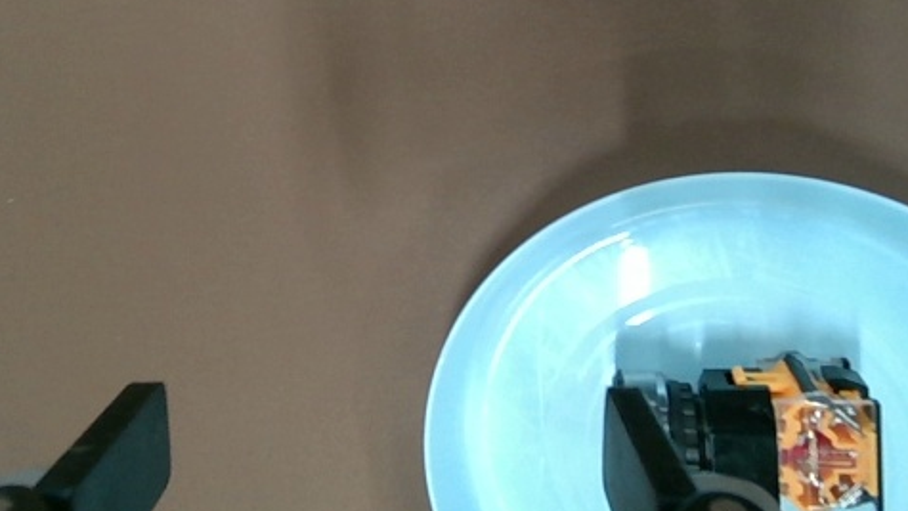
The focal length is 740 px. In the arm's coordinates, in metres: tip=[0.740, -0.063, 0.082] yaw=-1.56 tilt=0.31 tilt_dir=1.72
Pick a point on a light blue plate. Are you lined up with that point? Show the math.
Light blue plate: pixel (541, 332)
Where the gripper would land: (462, 326)
Gap right in the picture ≈ 0.022 m
Gap up in the picture ≈ -0.005 m
Picture right, in the arm's axes = (cos(yaw), sin(yaw)) = (cos(-1.56), sin(-1.56)) = (0.011, -1.000)
Picture up, in the arm's axes = (-sin(yaw), cos(yaw)) = (1.000, 0.011)
Move = gap right × picture right + gap up × picture up = 0.022 × (0.011, -1.000) + (-0.005) × (1.000, 0.011) = (-0.005, -0.022) m
New position = tip + move = (0.740, -0.063) + (-0.005, -0.022) = (0.735, -0.085) m
Distance to move = √((-0.005)² + (-0.022)²) = 0.023 m
Lined up (within 0.02 m)? 0.023 ≥ 0.02, so no
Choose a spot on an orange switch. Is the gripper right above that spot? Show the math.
Orange switch: pixel (769, 429)
Where the gripper would land: (462, 326)
Gap right in the picture ≈ 0.085 m
Gap up in the picture ≈ -0.018 m
Picture right, in the arm's axes = (cos(yaw), sin(yaw)) = (cos(-1.56), sin(-1.56)) = (0.011, -1.000)
Picture up, in the arm's axes = (-sin(yaw), cos(yaw)) = (1.000, 0.011)
Move = gap right × picture right + gap up × picture up = 0.085 × (0.011, -1.000) + (-0.018) × (1.000, 0.011) = (-0.017, -0.085) m
New position = tip + move = (0.740, -0.063) + (-0.017, -0.085) = (0.723, -0.148) m
Distance to move = √((-0.017)² + (-0.085)²) = 0.087 m
Lined up (within 0.02 m)? 0.087 ≥ 0.02, so no
